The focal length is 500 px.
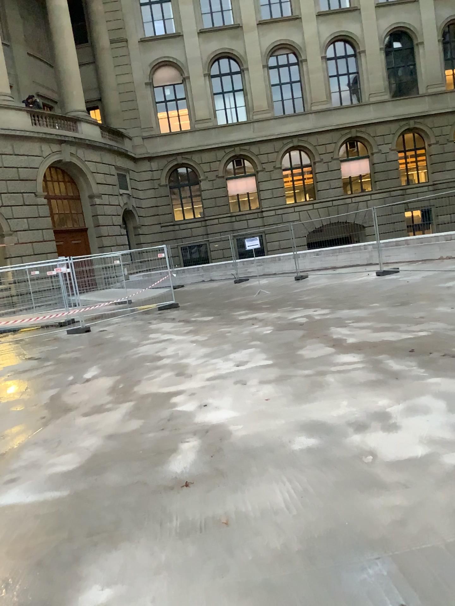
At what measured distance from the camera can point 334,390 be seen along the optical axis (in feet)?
15.3

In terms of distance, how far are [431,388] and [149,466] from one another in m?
2.42

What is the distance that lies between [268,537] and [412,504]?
764 mm

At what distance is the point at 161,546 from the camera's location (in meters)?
2.55

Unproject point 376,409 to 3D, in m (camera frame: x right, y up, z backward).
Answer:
(1.19, -0.90, -3.98)

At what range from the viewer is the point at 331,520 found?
2.54 metres

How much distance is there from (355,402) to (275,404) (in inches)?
28.6

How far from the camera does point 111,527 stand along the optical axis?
2.81m

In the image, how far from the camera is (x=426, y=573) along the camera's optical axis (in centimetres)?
207

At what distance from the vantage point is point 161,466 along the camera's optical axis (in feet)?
11.7

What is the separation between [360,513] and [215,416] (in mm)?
2054

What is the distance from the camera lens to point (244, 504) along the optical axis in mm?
2842

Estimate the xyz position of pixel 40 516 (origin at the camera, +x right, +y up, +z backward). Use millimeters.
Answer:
(-1138, -1344, -3074)

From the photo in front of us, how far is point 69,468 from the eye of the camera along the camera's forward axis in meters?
3.75

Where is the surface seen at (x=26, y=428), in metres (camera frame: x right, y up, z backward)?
(-1.95, -1.29, -4.89)

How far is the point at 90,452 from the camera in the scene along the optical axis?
403 centimetres
